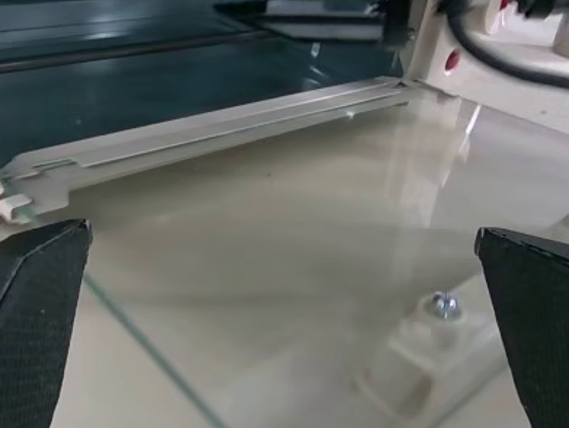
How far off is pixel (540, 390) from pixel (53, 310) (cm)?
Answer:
About 7.0 cm.
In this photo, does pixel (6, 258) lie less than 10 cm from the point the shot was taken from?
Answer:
Yes.
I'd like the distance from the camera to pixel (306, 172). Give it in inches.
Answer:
About 12.7 in.
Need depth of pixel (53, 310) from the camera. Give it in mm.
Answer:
About 80 mm.
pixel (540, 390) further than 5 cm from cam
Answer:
Yes.
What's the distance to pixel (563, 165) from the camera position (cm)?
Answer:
About 37.0 cm.
